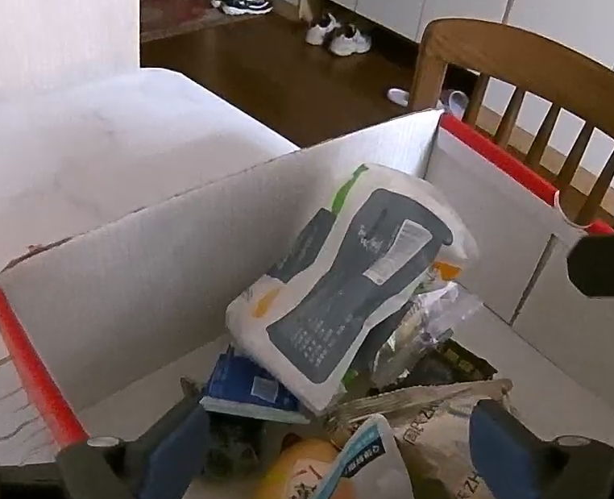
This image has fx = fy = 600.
- Depth-wise, which is further back, the point at (301, 285) or the point at (234, 100)?
- the point at (234, 100)
- What's the length of the vector from the point at (234, 100) to the point at (435, 24)? (Unit: centimetres)
- 141 cm
- 15 cm: is the point at (611, 477) farther than that from the camera?
- no
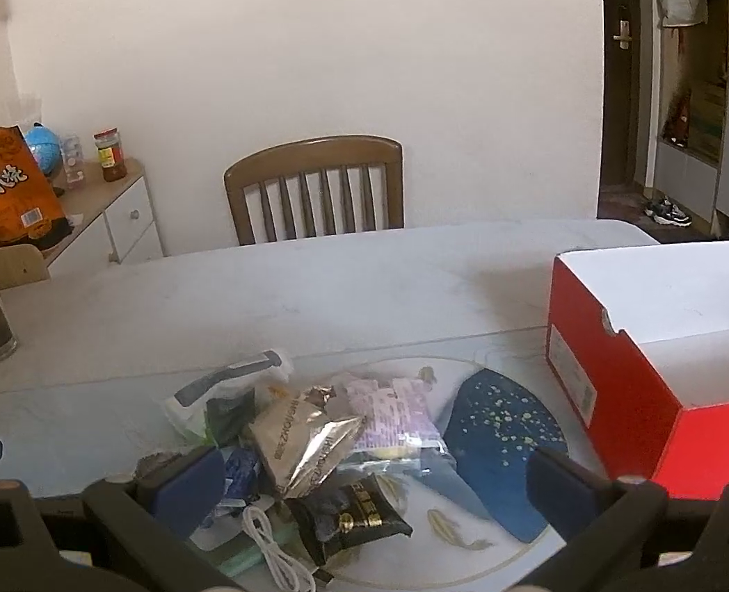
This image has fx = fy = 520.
- Depth-wise, which is further back, the point at (405, 102) or the point at (612, 24)?
- the point at (612, 24)
- What's the length of the vector from the point at (508, 426) to the point at (248, 226)? (Unit: centimetres)
- 102 cm
- 40 cm: is the point at (182, 292) farther than that from the camera?
- yes
